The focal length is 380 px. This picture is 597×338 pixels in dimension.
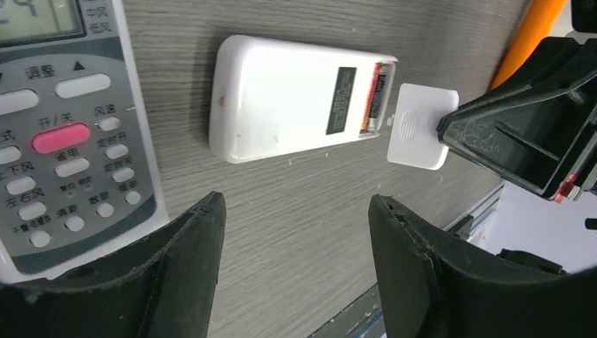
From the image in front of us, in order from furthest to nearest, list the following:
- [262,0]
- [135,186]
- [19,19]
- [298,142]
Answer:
1. [298,142]
2. [262,0]
3. [135,186]
4. [19,19]

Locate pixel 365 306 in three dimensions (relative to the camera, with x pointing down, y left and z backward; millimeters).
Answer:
(146, -71, -403)

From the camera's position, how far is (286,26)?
0.583 ft

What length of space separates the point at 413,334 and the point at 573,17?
279 mm

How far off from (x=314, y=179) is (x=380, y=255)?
118 millimetres

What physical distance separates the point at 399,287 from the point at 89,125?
10.2 centimetres

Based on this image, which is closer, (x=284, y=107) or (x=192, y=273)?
(x=192, y=273)

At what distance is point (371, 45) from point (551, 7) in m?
0.338

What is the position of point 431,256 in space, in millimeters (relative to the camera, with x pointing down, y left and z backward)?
(20, -30, -84)

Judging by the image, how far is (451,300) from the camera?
0.070 m

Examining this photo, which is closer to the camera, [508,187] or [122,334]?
[122,334]

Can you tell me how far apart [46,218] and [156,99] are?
0.181 feet

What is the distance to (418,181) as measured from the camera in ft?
1.267

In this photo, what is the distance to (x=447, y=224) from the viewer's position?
0.546 metres

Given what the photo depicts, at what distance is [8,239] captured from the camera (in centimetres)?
10.9

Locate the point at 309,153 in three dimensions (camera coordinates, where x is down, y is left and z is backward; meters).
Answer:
(-0.009, -0.007, -0.230)

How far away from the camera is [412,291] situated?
0.305 feet

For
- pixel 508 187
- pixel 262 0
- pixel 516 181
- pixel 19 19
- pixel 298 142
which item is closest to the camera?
pixel 19 19

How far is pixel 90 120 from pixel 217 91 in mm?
52

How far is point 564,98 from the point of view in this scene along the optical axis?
216 millimetres

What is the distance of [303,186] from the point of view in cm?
23.8

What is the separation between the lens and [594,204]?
0.680m

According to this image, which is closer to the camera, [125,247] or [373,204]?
[125,247]
